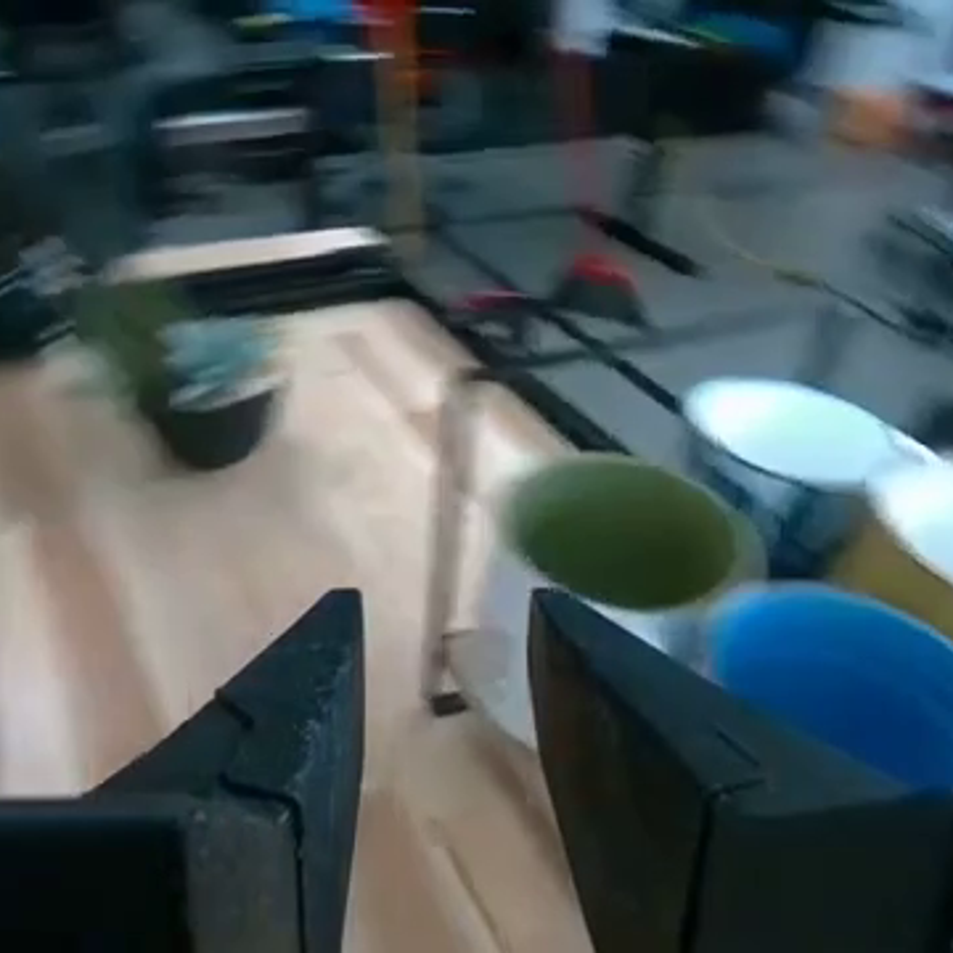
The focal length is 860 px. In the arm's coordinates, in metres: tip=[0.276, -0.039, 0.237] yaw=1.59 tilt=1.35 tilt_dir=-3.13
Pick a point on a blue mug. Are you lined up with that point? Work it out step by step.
Blue mug: at (824, 657)
Where the gripper would land if lowered vertically: below the image
Error right in the image ≈ 0.139 m
Error up in the image ≈ 0.117 m
Image right, in the arm's axes = (cos(yaw), sin(yaw)) = (cos(1.59), sin(1.59)) = (-0.019, 1.000)
Image up, in the arm's axes = (-sin(yaw), cos(yaw)) = (-1.000, -0.019)
Move = error right × image right + error up × image up = 0.139 × (-0.019, 1.000) + 0.117 × (-1.000, -0.019) = (-0.120, 0.137) m
Goal = tip + move = (0.276, -0.039) + (-0.120, 0.137) = (0.156, 0.098) m
Length of the move = √((-0.120)² + 0.137²) = 0.182 m
Lined up (within 0.02 m)? 0.182 ≥ 0.02, so no
